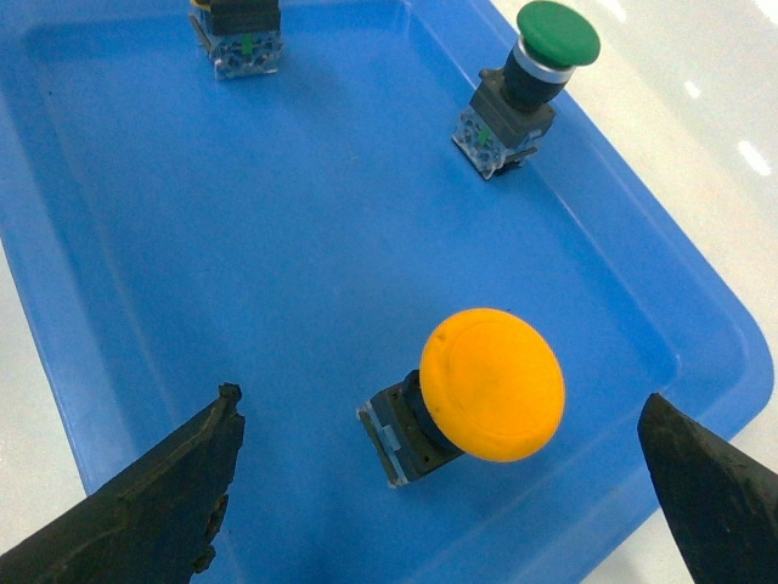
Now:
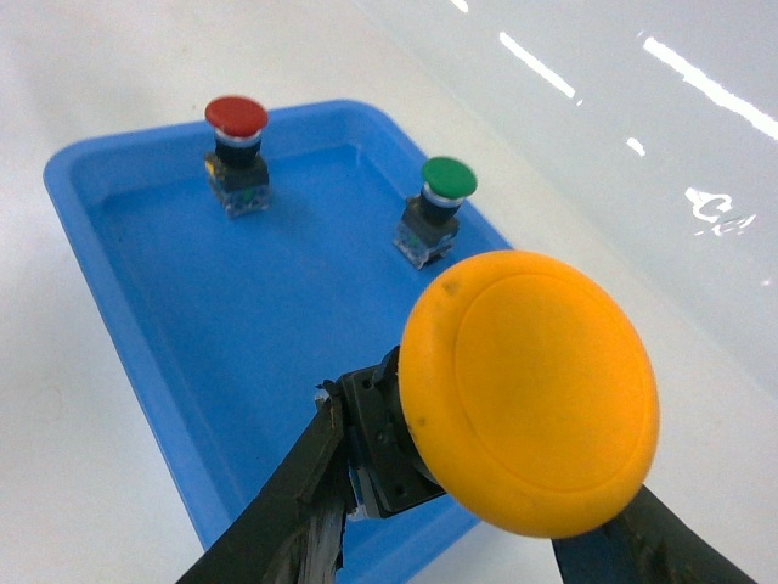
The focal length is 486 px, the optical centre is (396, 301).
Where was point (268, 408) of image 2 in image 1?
[257, 369]
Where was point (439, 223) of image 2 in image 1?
[529, 110]
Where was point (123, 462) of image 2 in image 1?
[24, 442]
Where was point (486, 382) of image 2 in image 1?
moved
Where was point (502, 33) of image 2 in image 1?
out of view
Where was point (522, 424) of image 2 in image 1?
on the gripper
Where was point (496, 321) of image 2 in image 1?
moved
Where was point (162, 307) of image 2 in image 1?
[107, 202]
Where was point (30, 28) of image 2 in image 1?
out of view
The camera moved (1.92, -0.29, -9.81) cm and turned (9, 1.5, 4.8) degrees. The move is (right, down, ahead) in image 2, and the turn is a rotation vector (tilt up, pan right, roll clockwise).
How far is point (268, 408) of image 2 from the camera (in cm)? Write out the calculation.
Match in image 1: (257, 369)
Lens distortion: small
Without the rotation = (257, 369) rotated by (-9, -1.5, -4.8) degrees = (247, 463)
Disparity in y = 463 − 408 = 55 px
Pixels from centre = 463 − 301 = 162 px
Depth = (focal length × move down − pixels from centre × move ahead) / disparity = (486 × (-0.29) − 162 × (-9.81)) / 55 = (-140.94 − (-1589.22)) / 55 = 1448.28 / 55 = 26.3 cm
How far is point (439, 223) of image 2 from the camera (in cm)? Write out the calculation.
Match in image 1: (529, 110)
Lens distortion: small
Without the rotation = (529, 110) rotated by (-9, -1.5, -4.8) degrees = (497, 185)
Disparity in x = 497 − 439 = 58 px
Pixels from centre = 497 − 396 = 101 px
Depth = (focal length × move right − pixels from centre × move ahead) / disparity = (486 × 1.92 − 101 × (-9.81)) / 58 = (933.12 − (-990.81)) / 58 = 1923.93 / 58 = 33.2 cm
